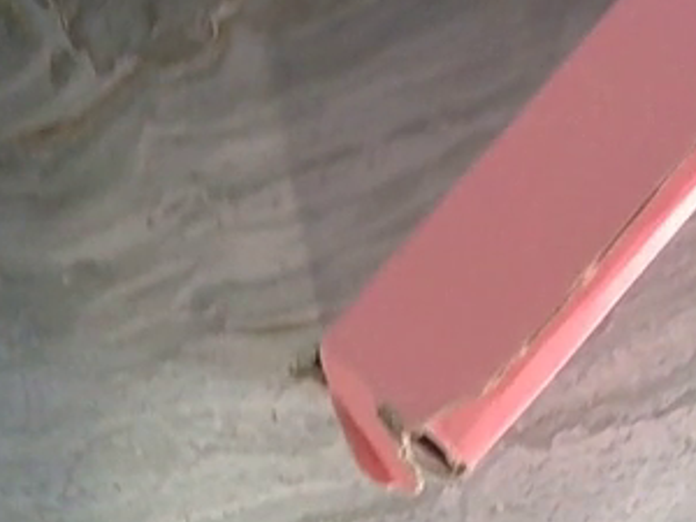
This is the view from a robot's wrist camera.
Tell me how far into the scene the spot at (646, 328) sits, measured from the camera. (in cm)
26.1 centimetres
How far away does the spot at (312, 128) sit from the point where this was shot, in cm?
25.7 centimetres
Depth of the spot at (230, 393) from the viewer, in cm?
25.3 centimetres
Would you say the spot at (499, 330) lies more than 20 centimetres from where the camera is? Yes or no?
no
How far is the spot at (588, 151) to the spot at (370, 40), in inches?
5.0 inches
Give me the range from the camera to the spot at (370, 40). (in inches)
10.2 inches
